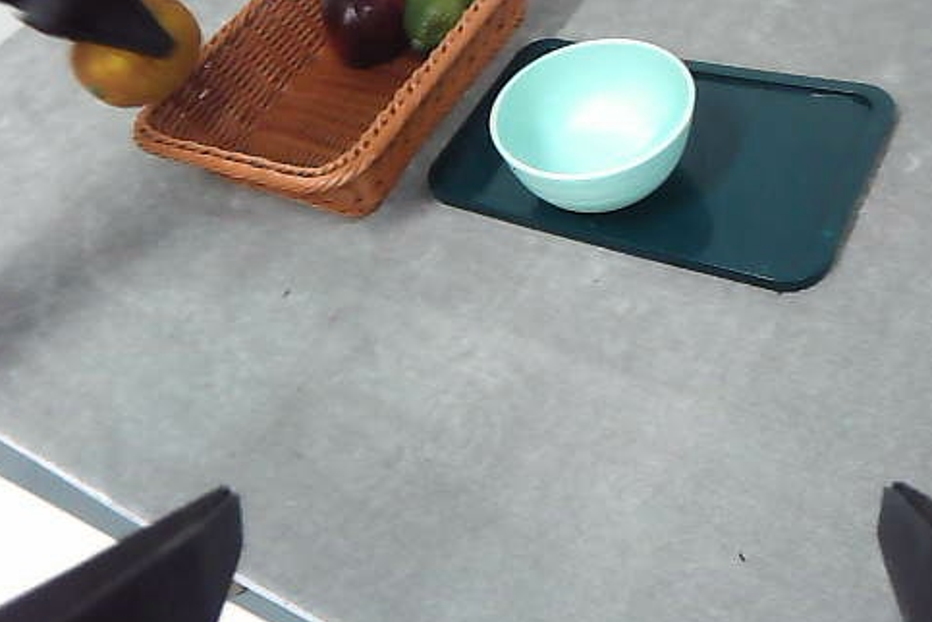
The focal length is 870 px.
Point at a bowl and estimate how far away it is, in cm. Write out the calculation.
Pixel: (591, 124)
Edge pixels: (489, 126), (691, 126)
Apparent span = 691 − 489 = 202 px
Physical span ≈ 11.8 cm
Distance = focal length × physical span ÷ apparent span = 870 × 11.8 ÷ 202 = 50.8 cm
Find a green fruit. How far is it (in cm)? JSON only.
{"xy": [440, 0], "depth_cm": 60.9}
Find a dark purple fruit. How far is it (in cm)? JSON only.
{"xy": [365, 16], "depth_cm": 61.5}
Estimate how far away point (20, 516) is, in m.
0.49
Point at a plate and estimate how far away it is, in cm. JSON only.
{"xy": [778, 170], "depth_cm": 52.2}
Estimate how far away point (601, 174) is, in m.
0.47
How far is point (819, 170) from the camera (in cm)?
51.5
